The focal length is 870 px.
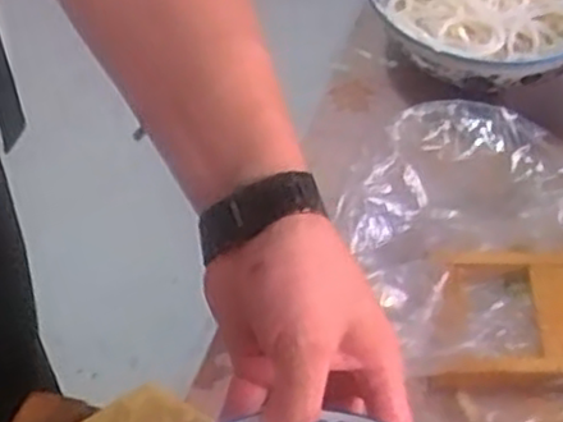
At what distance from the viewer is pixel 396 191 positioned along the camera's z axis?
0.61m

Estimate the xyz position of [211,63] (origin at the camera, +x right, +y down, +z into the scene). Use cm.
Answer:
(-3.2, -7.0, 43.5)

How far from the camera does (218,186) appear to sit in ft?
1.41

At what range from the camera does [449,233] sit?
2.174ft

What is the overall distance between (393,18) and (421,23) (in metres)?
0.03

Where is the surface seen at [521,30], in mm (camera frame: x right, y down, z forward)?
(209, -156, 745)

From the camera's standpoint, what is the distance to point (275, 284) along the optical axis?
0.40m

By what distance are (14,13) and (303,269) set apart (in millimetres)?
346

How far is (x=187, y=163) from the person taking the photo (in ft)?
1.45

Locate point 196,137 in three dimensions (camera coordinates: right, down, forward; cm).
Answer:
(-3.9, -3.5, 43.4)

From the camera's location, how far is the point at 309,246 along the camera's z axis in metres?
0.41

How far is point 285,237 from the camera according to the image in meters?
0.41

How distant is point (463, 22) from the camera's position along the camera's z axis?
73.5 cm

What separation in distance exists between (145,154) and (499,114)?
0.27 m

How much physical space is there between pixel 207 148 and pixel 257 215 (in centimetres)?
4.2

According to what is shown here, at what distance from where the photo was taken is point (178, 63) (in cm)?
43.5
